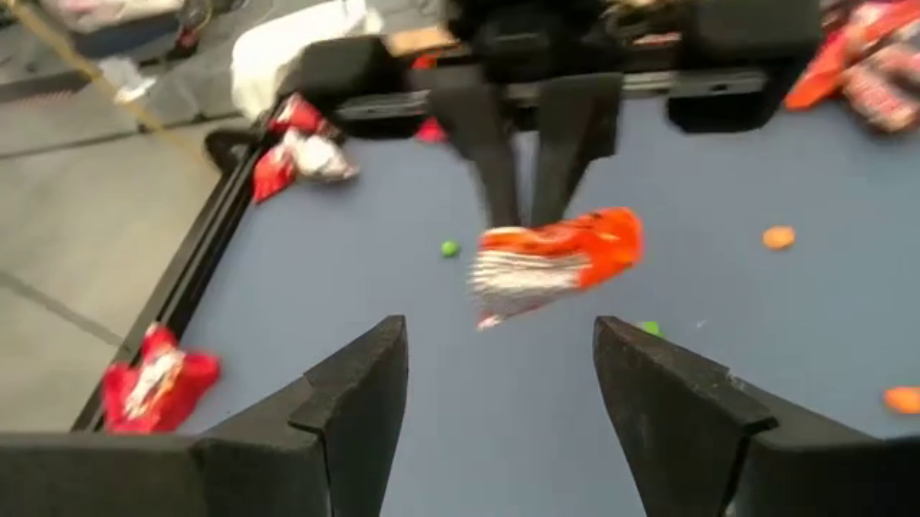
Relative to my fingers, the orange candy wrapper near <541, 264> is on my right.
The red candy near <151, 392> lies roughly 30.4cm from the fingertips.
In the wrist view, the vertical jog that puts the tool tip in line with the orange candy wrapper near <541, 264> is 1.0cm up.
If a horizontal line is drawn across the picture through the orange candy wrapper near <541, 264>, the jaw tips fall below it.
